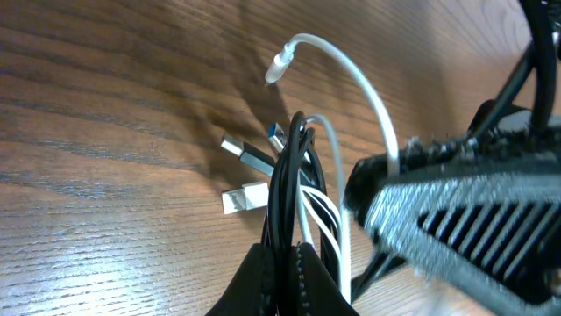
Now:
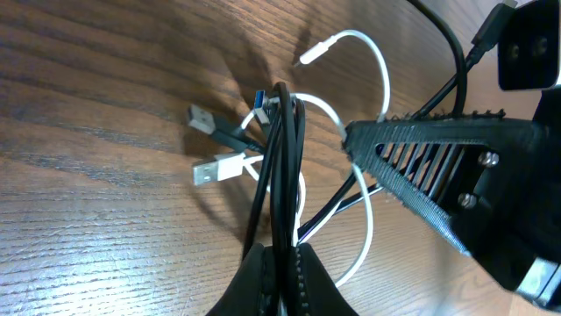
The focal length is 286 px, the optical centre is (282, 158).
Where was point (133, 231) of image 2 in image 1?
[106, 244]
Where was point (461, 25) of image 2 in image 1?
[449, 22]
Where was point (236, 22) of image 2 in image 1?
[208, 28]
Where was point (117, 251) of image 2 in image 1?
[90, 265]
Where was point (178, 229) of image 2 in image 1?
[154, 240]
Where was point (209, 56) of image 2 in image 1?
[180, 64]
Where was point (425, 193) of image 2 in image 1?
moved
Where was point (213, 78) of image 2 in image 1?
[185, 86]
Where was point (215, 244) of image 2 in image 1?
[194, 254]
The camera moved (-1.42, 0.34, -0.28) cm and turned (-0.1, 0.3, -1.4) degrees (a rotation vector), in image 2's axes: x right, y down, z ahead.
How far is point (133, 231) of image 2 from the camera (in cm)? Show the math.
In image 1: (106, 244)
Lens distortion: small
Corrected for the turn = (106, 244) rotated by (0.1, -0.3, 1.4) degrees = (102, 239)
Shift in x = 102 - 133 = -31 px
Pixels from centre = 102 - 282 = -180 px
Depth = (focal length * move right - pixels from centre * move ahead) / shift = (286 * (-1.42) - (-180) * (-0.28)) / (-31) = (-406.12 - 50.4) / (-31) = -456.52 / (-31) = 14.7 cm
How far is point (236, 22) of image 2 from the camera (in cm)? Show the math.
In image 1: (208, 28)
Lens distortion: small
Corrected for the turn = (208, 28) rotated by (0.1, -0.3, 1.4) degrees = (210, 25)
Shift in x = 210 - 236 = -26 px
Pixels from centre = 210 - 282 = -72 px
Depth = (focal length * move right - pixels from centre * move ahead) / shift = (286 * (-1.42) - (-72) * (-0.28)) / (-26) = (-406.12 - 20.16) / (-26) = -426.28 / (-26) = 16.4 cm
